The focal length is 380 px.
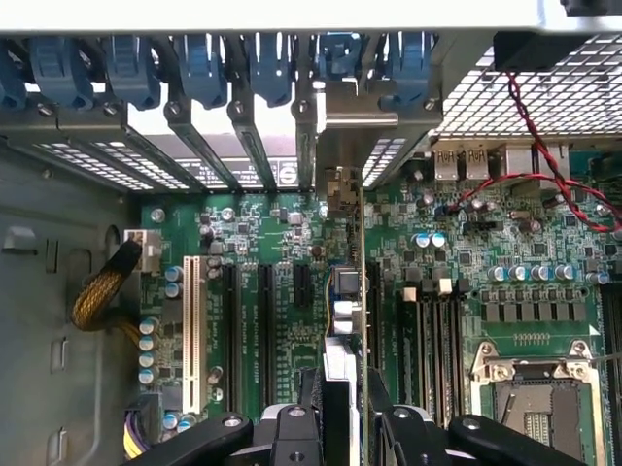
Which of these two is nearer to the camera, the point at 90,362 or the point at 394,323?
the point at 90,362

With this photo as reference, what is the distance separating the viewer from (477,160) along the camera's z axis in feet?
0.717

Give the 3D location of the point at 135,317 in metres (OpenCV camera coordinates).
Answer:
(-0.102, 0.047, 0.222)

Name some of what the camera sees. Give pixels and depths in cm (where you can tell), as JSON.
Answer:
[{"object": "gpu", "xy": [348, 291]}, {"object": "CPU socket", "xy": [535, 388], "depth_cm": 22.2}, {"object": "blue clips", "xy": [267, 68], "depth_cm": 10.8}, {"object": "motherboard", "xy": [272, 291], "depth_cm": 22.3}]

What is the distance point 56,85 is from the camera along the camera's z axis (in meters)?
0.109

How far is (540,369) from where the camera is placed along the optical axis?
223 millimetres

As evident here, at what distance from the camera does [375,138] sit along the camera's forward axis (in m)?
0.130

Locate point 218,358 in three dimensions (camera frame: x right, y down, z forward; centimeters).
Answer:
(-5.4, 7.1, 22.3)

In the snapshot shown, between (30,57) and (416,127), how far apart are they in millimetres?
115

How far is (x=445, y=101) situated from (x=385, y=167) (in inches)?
1.46

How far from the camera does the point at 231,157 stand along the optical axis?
16.8cm

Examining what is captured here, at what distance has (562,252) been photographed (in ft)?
0.757

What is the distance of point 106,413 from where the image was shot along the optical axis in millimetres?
198

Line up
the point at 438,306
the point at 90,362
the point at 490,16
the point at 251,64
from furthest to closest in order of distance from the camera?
1. the point at 438,306
2. the point at 90,362
3. the point at 251,64
4. the point at 490,16

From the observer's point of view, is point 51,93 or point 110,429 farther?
point 110,429

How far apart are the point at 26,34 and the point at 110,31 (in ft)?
0.061

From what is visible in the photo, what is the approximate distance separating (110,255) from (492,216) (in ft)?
0.730

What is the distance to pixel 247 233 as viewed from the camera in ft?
0.753
